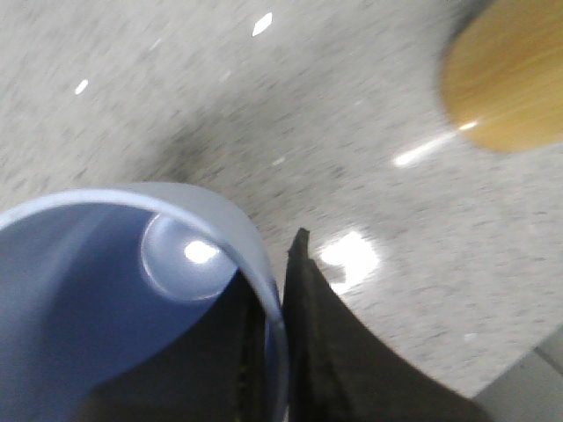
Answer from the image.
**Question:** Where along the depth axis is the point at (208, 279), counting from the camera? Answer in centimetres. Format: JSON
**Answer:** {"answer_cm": 18.6}

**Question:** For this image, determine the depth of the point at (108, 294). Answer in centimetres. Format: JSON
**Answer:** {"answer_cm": 15.5}

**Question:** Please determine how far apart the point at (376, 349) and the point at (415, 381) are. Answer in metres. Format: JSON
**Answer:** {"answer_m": 0.010}

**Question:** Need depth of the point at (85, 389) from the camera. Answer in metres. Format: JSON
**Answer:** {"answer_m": 0.127}

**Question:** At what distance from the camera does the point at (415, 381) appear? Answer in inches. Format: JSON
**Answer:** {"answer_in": 2.5}

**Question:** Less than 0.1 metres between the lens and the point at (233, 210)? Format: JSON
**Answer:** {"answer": false}

